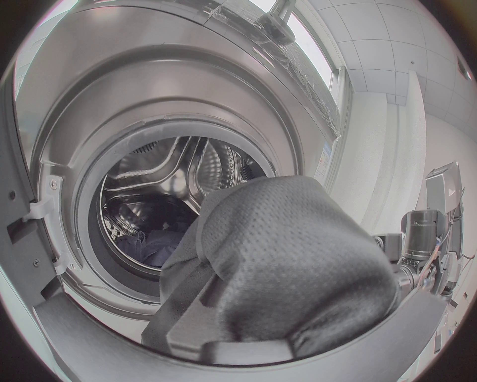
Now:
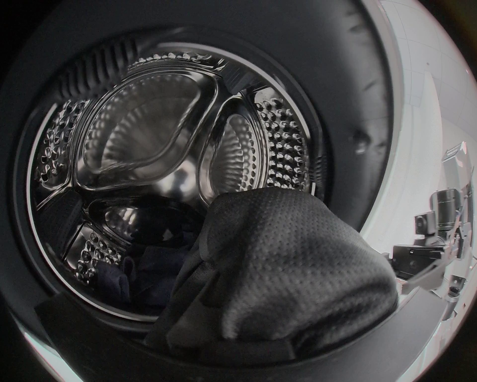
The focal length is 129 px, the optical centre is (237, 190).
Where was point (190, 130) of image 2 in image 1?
[179, 150]
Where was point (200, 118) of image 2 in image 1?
[187, 141]
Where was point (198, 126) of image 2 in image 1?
[186, 146]
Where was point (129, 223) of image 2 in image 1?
[137, 215]
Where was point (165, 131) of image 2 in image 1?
[164, 150]
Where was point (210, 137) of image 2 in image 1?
[195, 153]
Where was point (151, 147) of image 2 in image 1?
[155, 161]
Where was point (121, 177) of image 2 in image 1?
[132, 181]
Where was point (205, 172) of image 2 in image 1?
[193, 178]
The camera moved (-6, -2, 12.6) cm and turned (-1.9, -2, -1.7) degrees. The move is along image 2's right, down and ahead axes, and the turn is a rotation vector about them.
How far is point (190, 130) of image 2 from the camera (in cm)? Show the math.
Same point in image 1: (179, 150)
Lens distortion: too large to triangulate
Depth ~ 24.0 cm
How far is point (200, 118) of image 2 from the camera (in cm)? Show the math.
Same point in image 1: (187, 141)
Lens distortion: too large to triangulate
Depth ~ 24.7 cm
